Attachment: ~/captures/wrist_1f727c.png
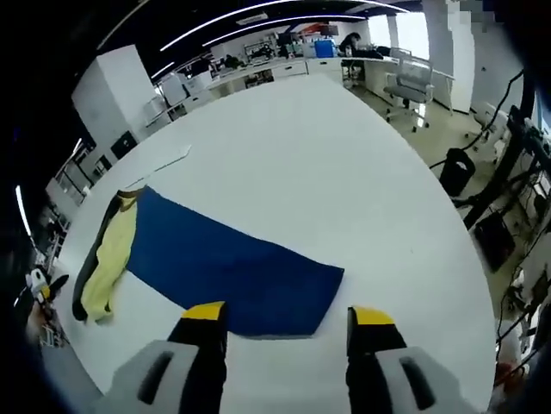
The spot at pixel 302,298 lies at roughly 145 mm from the camera.
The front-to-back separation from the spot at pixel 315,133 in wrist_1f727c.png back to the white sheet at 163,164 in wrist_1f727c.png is 116 mm.
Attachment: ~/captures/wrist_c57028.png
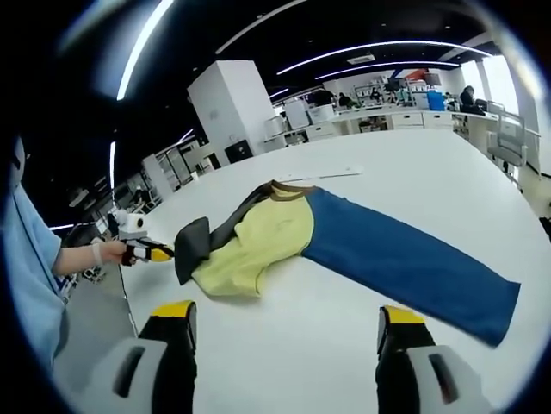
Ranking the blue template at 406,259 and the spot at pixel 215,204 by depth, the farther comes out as the spot at pixel 215,204.
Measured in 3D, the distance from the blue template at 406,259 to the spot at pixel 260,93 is 3503 mm.
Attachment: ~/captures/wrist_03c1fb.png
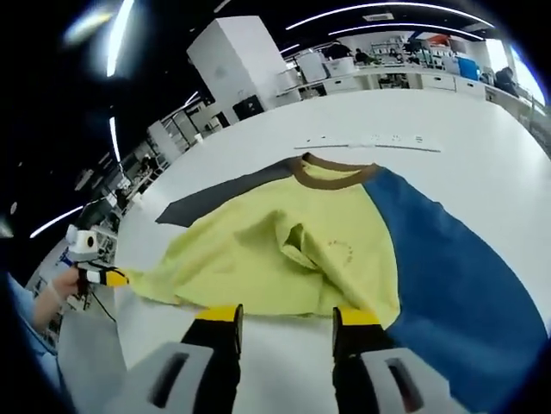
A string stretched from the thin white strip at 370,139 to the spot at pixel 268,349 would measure 345 mm.
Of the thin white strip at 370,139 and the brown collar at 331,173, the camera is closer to the brown collar.
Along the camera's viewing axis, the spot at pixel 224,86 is 2139 mm out.
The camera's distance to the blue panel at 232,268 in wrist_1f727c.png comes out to 176 mm.
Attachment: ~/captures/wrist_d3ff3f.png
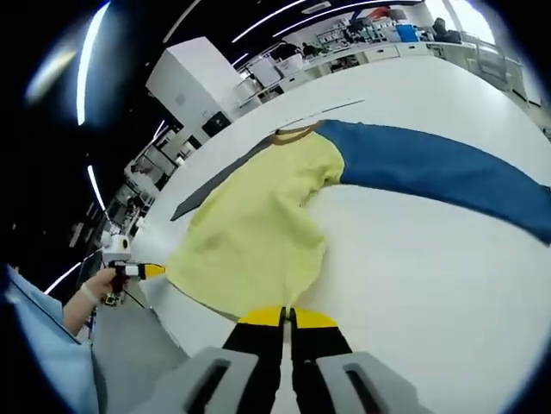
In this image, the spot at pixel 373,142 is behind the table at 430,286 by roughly 121 mm.
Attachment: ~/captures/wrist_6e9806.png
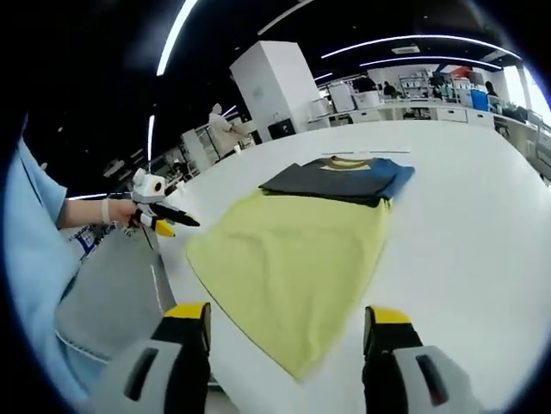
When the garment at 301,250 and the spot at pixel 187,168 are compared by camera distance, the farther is the spot at pixel 187,168.
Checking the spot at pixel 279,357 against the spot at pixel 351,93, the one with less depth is the spot at pixel 279,357.
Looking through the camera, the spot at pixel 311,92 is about 2592 mm away.
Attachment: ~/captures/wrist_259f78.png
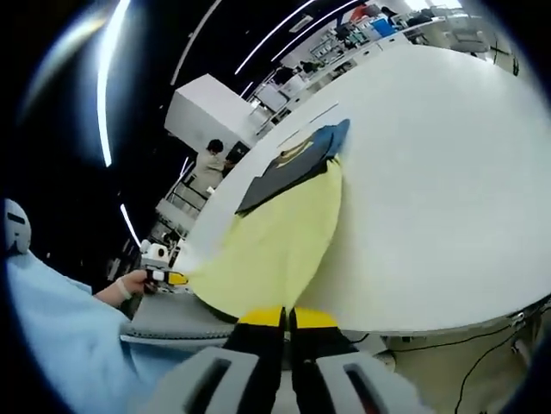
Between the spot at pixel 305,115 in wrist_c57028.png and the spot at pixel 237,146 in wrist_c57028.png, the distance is 1106 mm.
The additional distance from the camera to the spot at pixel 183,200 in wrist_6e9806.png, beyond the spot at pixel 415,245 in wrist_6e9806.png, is 671 mm.
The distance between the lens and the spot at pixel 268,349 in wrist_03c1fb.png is 125 mm.
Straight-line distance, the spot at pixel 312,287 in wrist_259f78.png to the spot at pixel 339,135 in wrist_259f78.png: 270 mm.
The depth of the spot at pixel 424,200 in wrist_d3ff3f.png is 140 mm.
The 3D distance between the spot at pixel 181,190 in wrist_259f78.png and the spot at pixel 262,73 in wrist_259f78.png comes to 4851 mm.
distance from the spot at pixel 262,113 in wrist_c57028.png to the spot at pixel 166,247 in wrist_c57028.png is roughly 3100 mm
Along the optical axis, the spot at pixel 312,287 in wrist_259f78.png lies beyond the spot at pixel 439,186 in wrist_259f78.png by 58 mm.
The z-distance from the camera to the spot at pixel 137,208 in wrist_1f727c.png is 300 mm.
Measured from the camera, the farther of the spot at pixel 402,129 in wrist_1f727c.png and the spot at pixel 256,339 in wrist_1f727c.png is the spot at pixel 402,129 in wrist_1f727c.png.
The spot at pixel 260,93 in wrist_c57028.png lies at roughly 2688 mm from the camera.
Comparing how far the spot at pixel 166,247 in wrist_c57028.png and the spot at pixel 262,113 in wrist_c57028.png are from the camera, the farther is the spot at pixel 262,113 in wrist_c57028.png.
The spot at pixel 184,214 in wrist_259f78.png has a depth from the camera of 5366 mm.
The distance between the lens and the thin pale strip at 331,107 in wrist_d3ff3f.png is 385 mm.
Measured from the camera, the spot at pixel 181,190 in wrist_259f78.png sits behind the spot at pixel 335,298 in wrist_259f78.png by 5237 mm.
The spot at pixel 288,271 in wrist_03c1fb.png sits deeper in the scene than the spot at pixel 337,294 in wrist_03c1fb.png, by 33 mm.
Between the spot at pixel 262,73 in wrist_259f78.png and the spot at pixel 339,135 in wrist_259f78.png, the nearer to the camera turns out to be the spot at pixel 339,135 in wrist_259f78.png.
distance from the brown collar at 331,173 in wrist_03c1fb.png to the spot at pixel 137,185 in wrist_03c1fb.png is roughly 5536 mm
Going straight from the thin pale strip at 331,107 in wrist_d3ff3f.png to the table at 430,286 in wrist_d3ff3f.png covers 444 mm.
